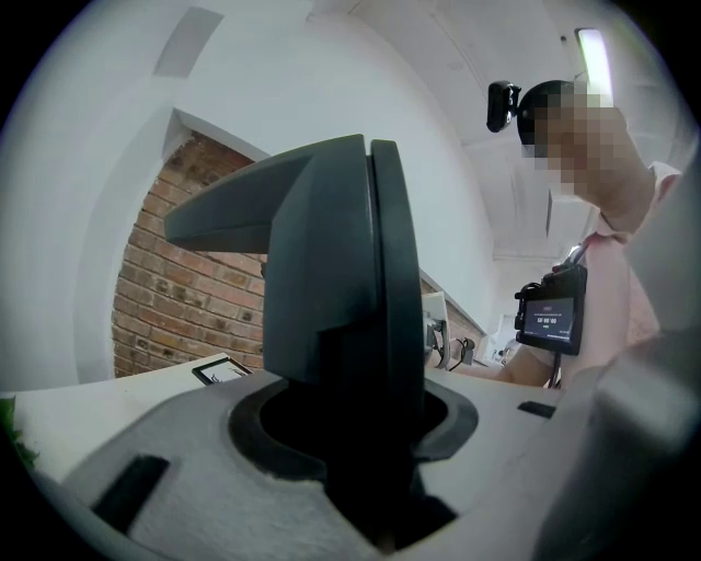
depth at the spot at pixel (x=319, y=225) = 8.2 centimetres
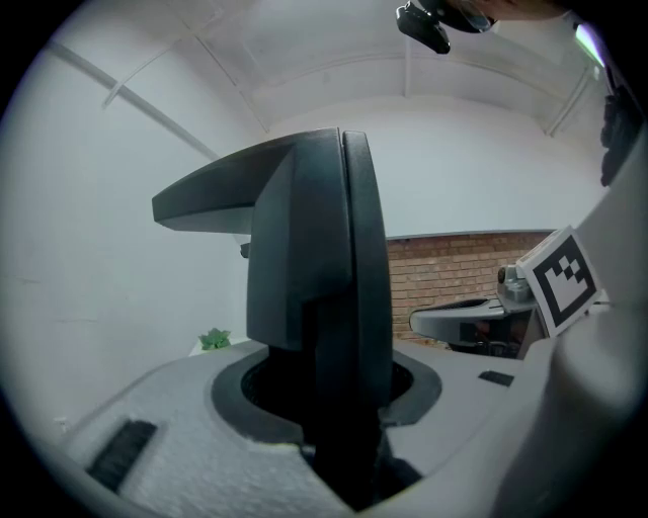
depth at the spot at pixel (x=353, y=166) = 7.8 centimetres
